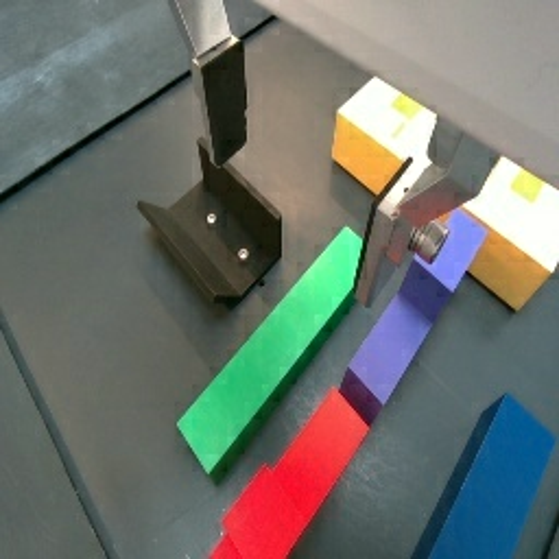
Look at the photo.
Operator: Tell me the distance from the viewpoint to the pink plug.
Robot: I can't spot any pink plug.
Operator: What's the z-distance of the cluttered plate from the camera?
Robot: I can't spot any cluttered plate.
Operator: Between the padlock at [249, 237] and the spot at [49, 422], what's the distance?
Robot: I can't answer that: there isn't a padlock in the photo.
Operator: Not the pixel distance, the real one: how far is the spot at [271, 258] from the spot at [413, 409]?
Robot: ~16.7cm
